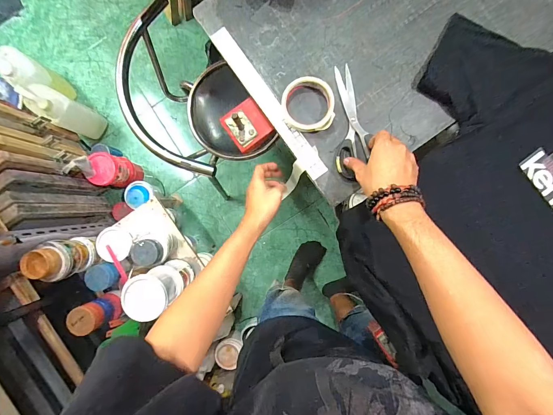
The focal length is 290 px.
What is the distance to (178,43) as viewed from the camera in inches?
57.42

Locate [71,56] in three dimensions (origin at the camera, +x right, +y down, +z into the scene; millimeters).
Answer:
(-1021, -750, 1462)

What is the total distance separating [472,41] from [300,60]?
30.8 centimetres

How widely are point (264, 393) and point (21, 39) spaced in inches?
78.22

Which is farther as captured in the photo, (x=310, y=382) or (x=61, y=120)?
(x=61, y=120)

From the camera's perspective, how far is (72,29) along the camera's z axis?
1466 millimetres

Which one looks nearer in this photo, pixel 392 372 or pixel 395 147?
pixel 392 372

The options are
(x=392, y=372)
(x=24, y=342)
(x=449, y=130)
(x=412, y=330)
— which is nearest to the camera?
(x=392, y=372)

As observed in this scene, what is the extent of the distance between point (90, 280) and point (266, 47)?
959 mm

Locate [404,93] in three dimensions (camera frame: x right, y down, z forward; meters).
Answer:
(0.232, -0.208, 0.533)

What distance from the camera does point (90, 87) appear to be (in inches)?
57.89

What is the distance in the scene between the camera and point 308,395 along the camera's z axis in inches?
10.73

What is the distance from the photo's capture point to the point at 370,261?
1.719 feet

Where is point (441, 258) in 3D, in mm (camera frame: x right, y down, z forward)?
(192, 60, 343)

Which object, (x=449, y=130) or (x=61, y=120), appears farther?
(x=61, y=120)

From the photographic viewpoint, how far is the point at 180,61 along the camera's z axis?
148.2 cm

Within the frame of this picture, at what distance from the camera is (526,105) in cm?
51.9

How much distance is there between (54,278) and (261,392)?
39.33 inches

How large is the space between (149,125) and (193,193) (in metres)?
0.421

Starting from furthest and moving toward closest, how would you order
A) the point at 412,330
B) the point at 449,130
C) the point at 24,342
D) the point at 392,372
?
1. the point at 24,342
2. the point at 449,130
3. the point at 412,330
4. the point at 392,372

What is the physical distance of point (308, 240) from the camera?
141.8cm

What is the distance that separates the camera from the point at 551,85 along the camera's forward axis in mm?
517

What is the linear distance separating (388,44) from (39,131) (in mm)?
1228
